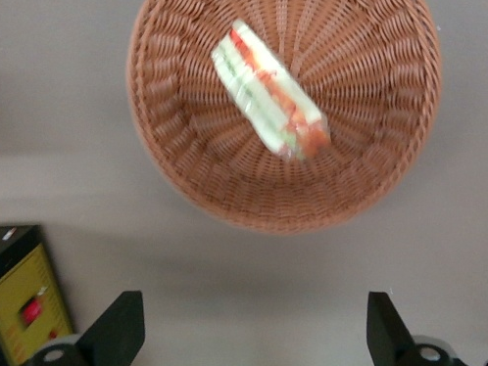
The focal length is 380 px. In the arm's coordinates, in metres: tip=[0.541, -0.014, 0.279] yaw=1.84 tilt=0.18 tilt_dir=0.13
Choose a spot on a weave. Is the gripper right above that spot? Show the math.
Weave: pixel (382, 53)
Spot straight below the gripper: (280, 136)
Error right in the image ≈ 0.105 m
Error up in the image ≈ 0.090 m
Image right, in the arm's axes = (cos(yaw), sin(yaw)) = (cos(1.84), sin(1.84)) = (-0.266, 0.964)
Image up, in the arm's axes = (-sin(yaw), cos(yaw)) = (-0.964, -0.266)
Move = error right · image right + error up · image up = 0.105 · (-0.266, 0.964) + 0.090 · (-0.964, -0.266) = (-0.115, 0.077) m
Goal = tip + move = (0.541, -0.014) + (-0.115, 0.077) = (0.426, 0.063) m
Distance to move = √((-0.115)² + 0.077²) = 0.138 m
Lined up (within 0.02 m)? 0.138 ≥ 0.02, so no
